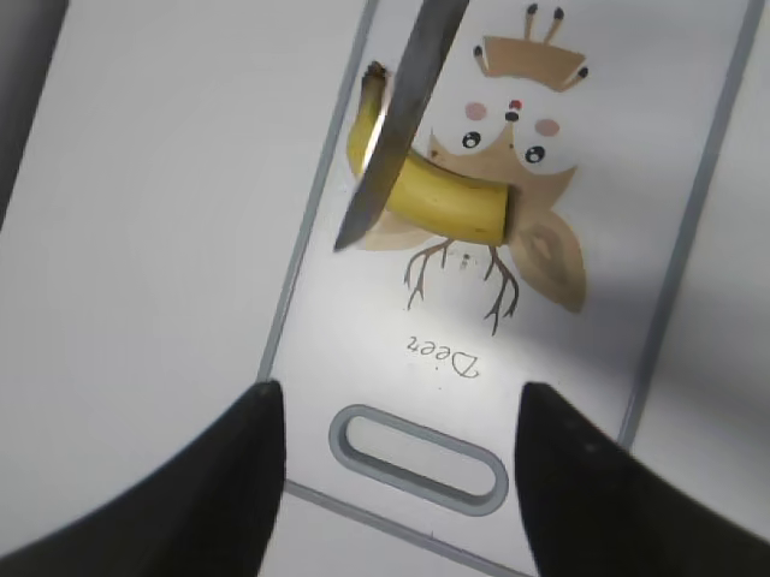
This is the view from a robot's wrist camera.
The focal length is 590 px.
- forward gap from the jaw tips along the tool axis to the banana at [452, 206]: 201 millimetres
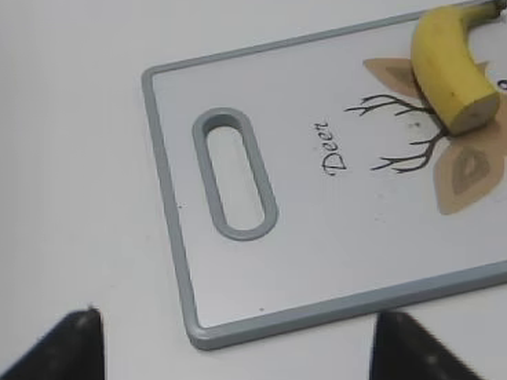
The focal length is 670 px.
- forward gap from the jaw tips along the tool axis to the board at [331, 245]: 250 millimetres
